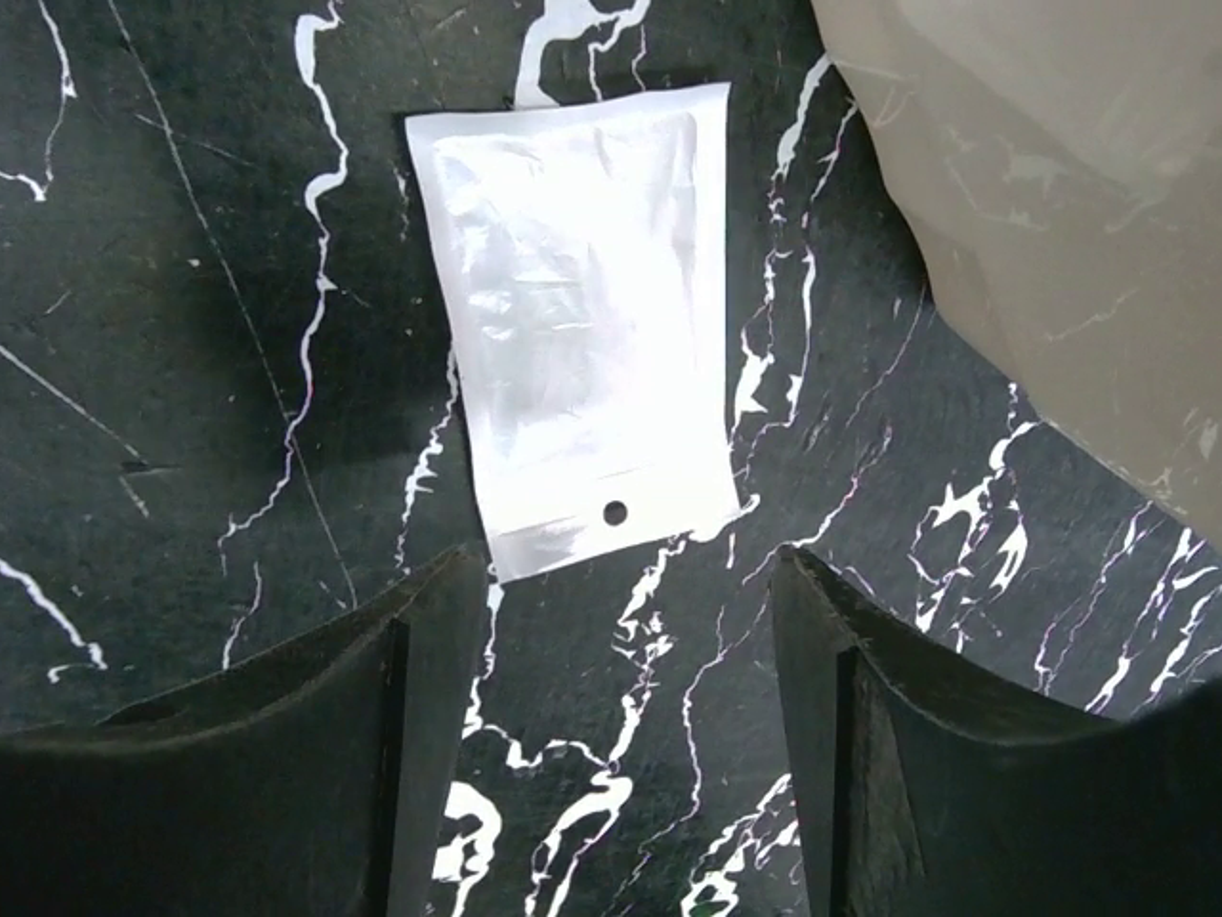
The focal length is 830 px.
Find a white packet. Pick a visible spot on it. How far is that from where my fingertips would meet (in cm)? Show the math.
Where the fingertips would meet: pixel (624, 565), depth ≈ 14.9 cm
White packet: pixel (573, 191), depth ≈ 15.3 cm
Ahead = object depth - fingertip depth = 15.3 - 14.9 = 0.4 cm
Right of the fingertips ≈ -1.0 cm
Down from the fingertips ≈ -6.8 cm
Distance = sqrt(ahead^2 + right^2 + down^2) = sqrt(0.4^2 + (-1.0)^2 + (-6.8)^2) = 6.9 cm
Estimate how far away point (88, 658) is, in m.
0.167
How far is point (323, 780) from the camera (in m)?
0.078
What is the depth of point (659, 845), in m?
0.275
